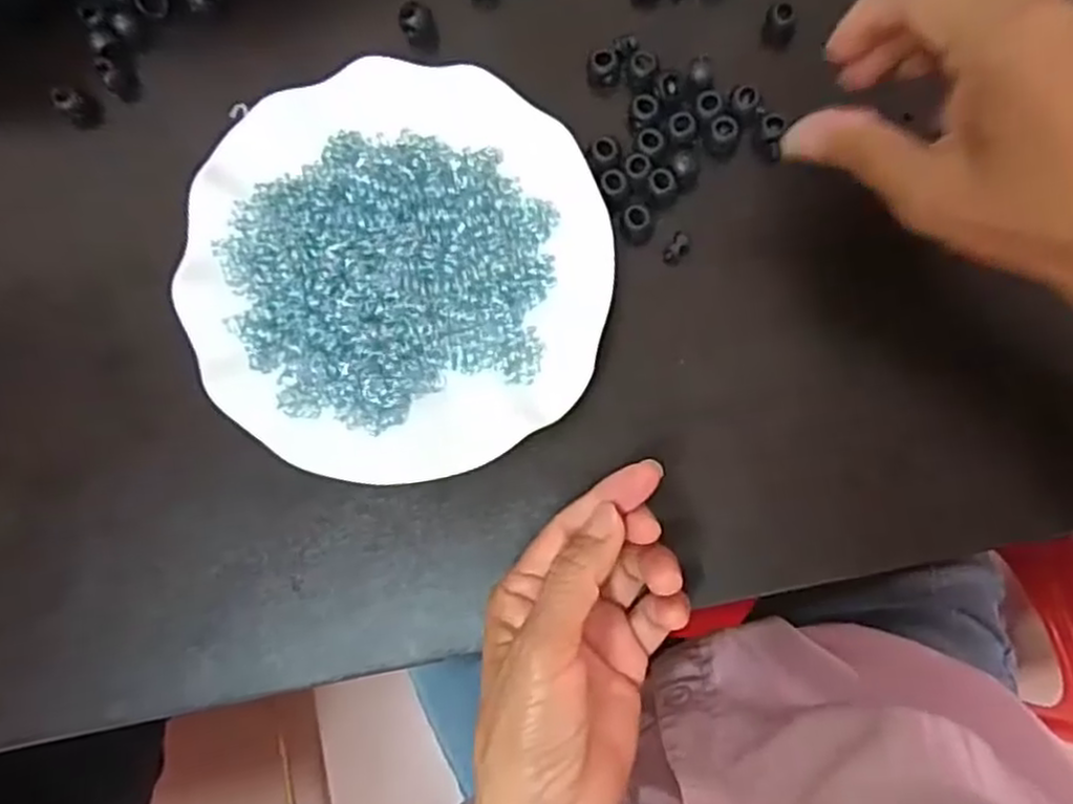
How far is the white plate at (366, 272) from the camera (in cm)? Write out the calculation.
Edge pixels: (173, 272), (615, 269)
Real size ≈ 19.9 cm
Size in pixels = √((615 − 173)² + (272 − 269)²) = 442 px
Focal length ≈ 760 px
Depth = focal length × real size / size in pixels = 760 × 19.9 / 442 = 34.2 cm
